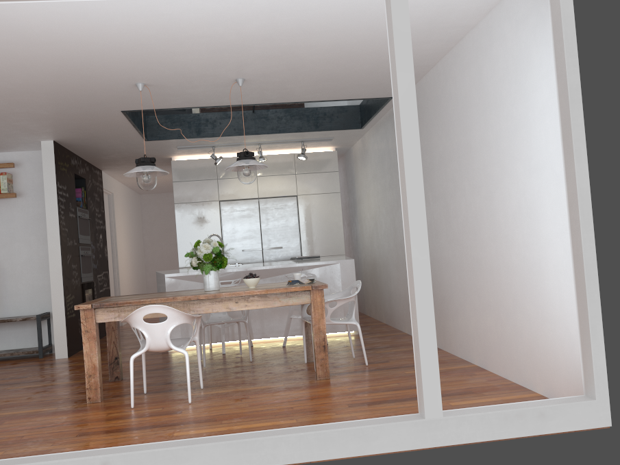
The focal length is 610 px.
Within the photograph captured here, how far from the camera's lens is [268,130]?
7.59 m

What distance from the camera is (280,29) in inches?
161

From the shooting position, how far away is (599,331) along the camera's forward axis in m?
3.08

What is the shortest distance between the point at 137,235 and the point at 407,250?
10.2 m

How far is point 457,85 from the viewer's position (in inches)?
188

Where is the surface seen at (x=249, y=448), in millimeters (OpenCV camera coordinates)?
(-284, 1019, 2851)

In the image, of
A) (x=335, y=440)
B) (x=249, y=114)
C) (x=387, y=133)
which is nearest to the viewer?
(x=335, y=440)

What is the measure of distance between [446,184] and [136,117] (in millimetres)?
3522

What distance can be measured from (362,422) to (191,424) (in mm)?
1301

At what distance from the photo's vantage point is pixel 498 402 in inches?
144

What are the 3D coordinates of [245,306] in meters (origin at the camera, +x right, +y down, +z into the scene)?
(-0.50, 0.57, 4.67)

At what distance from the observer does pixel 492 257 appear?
4.34m

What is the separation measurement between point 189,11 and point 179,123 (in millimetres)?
3877

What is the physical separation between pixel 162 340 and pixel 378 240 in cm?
409

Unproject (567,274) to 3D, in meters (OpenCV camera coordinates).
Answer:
(1.42, 0.23, 3.36)

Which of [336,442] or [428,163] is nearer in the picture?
[336,442]

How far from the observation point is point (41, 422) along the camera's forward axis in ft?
13.3

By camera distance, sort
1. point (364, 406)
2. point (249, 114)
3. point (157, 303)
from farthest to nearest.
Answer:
point (249, 114)
point (157, 303)
point (364, 406)

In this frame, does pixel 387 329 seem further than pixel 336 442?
Yes

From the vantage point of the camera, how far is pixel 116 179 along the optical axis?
34.7ft

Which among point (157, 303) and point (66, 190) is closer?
point (157, 303)

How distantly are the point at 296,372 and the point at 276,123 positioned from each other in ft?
11.9

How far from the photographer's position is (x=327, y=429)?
2805mm
